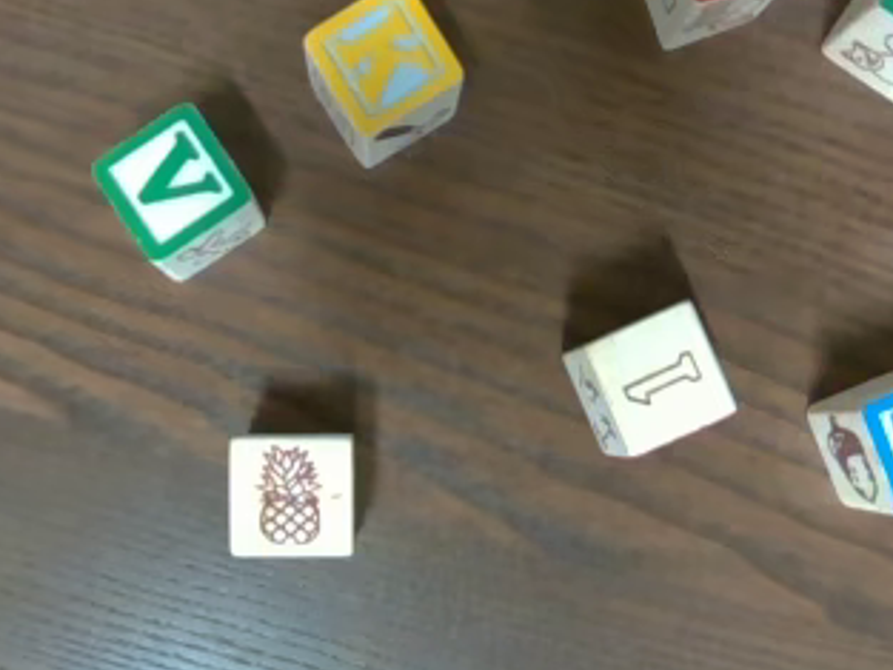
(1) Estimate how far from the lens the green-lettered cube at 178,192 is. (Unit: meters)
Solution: It's 0.228 meters away.
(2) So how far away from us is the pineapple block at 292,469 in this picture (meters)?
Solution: I'd estimate 0.228 meters.
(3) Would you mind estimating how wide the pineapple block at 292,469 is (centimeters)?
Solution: I'd estimate 3.0 centimeters.
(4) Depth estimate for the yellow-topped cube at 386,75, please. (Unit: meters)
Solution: Maybe 0.228 meters.
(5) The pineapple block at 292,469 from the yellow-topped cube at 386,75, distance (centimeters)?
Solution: Roughly 10.0 centimeters.
